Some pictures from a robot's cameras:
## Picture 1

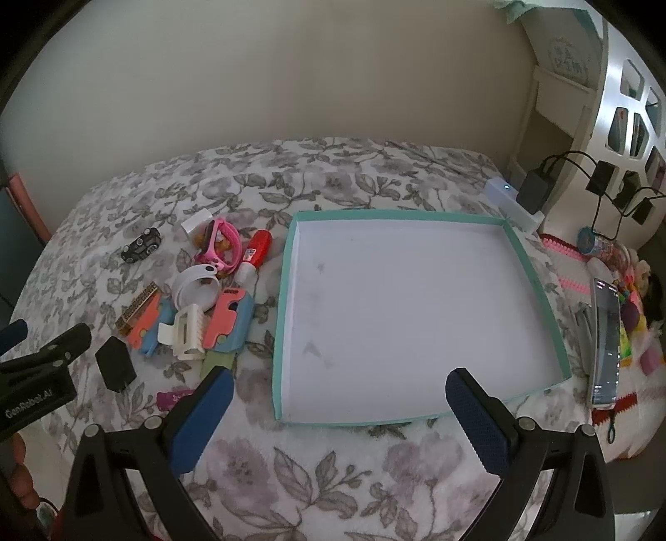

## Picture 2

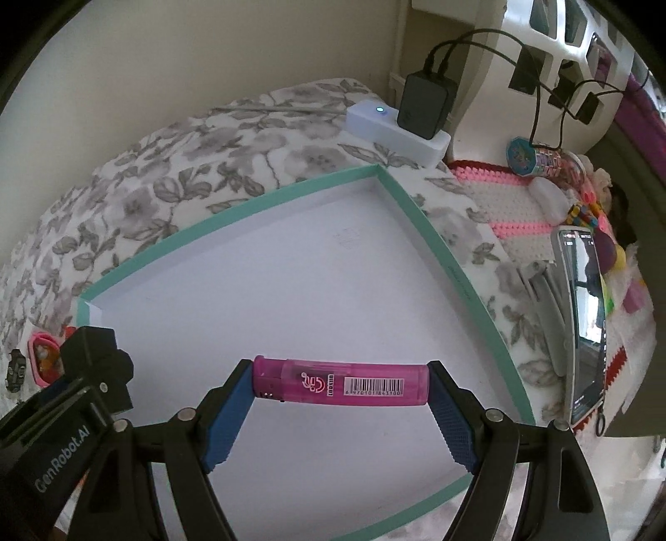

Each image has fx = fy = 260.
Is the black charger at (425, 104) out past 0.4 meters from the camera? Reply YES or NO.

NO

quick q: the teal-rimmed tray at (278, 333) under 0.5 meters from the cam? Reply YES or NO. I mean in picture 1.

YES

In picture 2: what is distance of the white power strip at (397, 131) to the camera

about 0.221 meters

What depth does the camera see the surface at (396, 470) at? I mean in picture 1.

about 0.172 meters

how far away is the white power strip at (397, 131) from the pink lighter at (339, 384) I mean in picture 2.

about 0.244 meters

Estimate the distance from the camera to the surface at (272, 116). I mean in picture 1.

about 0.478 meters

